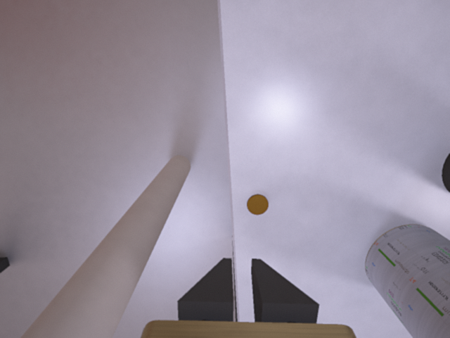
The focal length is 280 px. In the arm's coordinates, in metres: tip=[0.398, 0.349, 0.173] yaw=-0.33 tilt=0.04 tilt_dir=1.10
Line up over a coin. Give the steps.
Coin: at (257, 204)
Going straight down, the gripper lands at: (236, 208)
Offset right in the picture ≈ 0.019 m
Offset up in the picture ≈ 0.004 m
Picture right, in the arm's axes = (cos(yaw), sin(yaw)) = (cos(-0.33), sin(-0.33)) = (0.946, -0.324)
Picture up, in the arm's axes = (-sin(yaw), cos(yaw)) = (0.324, 0.946)
Move = offset right × picture right + offset up × picture up = 0.019 × (0.946, -0.324) + 0.004 × (0.324, 0.946) = (0.019, -0.002) m
Goal = tip + move = (0.398, 0.349) + (0.019, -0.002) = (0.417, 0.347) m
Distance to move = √(0.019² + (-0.002)²) = 0.019 m
Lined up already (within 0.02 m)? 0.019 < 0.02, so yes
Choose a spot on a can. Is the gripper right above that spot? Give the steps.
Can: at (413, 278)
Going straight down, the gripper lands at: (236, 208)
Offset right in the picture ≈ 0.126 m
Offset up in the picture ≈ -0.028 m
Picture right, in the arm's axes = (cos(yaw), sin(yaw)) = (cos(-0.33), sin(-0.33)) = (0.946, -0.324)
Picture up, in the arm's axes = (-sin(yaw), cos(yaw)) = (0.324, 0.946)
Move = offset right × picture right + offset up × picture up = 0.126 × (0.946, -0.324) + (-0.028) × (0.324, 0.946) = (0.110, -0.067) m
Goal = tip + move = (0.398, 0.349) + (0.110, -0.067) = (0.508, 0.282) m
Distance to move = √(0.110² + (-0.067)²) = 0.129 m
Lined up (within 0.02 m)? 0.129 ≥ 0.02, so no
